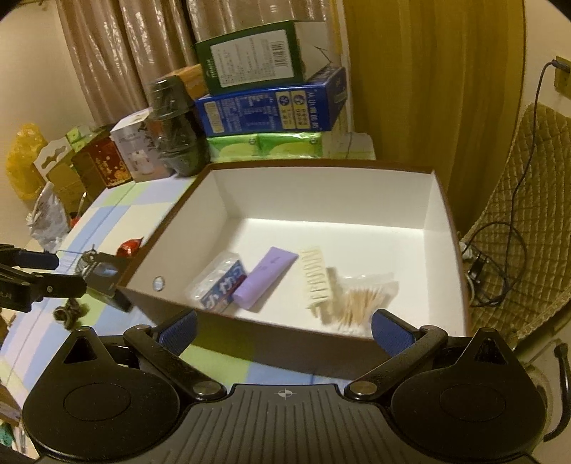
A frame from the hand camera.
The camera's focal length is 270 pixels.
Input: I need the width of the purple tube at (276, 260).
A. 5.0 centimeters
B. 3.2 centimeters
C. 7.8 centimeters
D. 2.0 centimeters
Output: B
